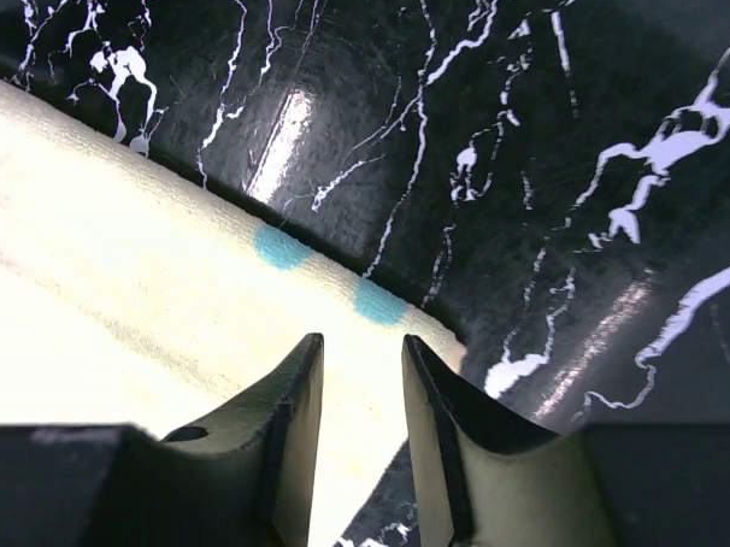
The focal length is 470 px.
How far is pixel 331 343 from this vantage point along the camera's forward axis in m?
0.193

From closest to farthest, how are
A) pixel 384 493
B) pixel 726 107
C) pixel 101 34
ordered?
pixel 726 107, pixel 101 34, pixel 384 493

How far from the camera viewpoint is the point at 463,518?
2.43 inches

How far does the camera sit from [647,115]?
0.479 feet

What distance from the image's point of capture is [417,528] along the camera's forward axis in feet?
0.718

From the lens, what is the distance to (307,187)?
18.0cm

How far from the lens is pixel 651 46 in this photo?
140mm

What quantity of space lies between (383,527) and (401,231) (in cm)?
14.5

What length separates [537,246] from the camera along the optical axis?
166 mm

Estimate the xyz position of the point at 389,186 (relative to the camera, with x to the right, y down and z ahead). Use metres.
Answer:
(0.009, -0.032, 0.173)

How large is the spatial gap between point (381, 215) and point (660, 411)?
0.128 meters

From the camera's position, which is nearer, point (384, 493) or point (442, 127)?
point (442, 127)

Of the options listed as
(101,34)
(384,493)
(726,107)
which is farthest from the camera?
(384,493)

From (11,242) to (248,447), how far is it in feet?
0.736

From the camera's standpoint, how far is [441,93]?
0.159 meters

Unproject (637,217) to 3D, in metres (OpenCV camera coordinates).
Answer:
(0.091, -0.019, 0.155)

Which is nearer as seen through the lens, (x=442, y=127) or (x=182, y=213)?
(x=442, y=127)

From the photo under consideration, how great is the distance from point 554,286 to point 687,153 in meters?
0.058

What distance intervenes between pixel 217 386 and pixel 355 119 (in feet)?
0.438

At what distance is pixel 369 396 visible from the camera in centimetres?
19.7

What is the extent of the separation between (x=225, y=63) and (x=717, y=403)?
0.218 metres

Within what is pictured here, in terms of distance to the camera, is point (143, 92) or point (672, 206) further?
point (143, 92)

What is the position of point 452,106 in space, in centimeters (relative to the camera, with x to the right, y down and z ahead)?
(2.9, -5.6, 15.9)
